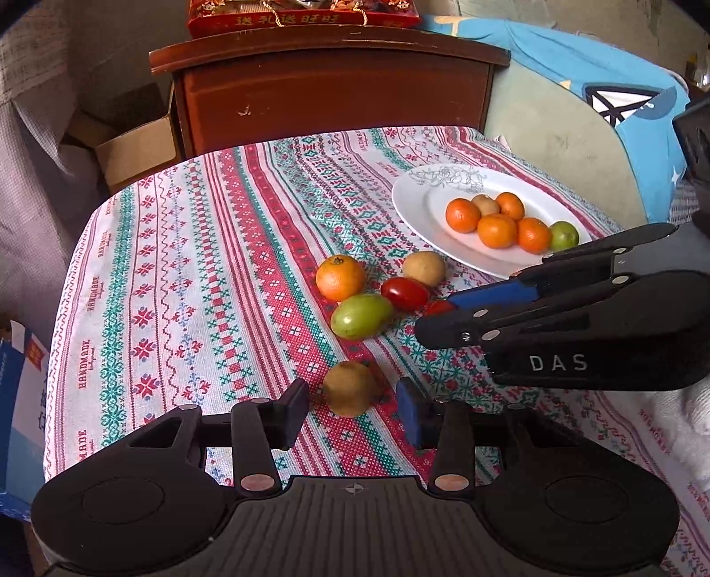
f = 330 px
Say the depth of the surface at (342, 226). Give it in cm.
27.6 centimeters
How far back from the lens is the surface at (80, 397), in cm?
15.3 centimeters
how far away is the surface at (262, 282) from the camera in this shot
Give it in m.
0.235 meters
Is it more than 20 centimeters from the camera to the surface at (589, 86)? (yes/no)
Yes
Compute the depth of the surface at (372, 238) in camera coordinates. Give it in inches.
10.6 inches
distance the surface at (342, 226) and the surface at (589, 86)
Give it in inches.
15.7 inches
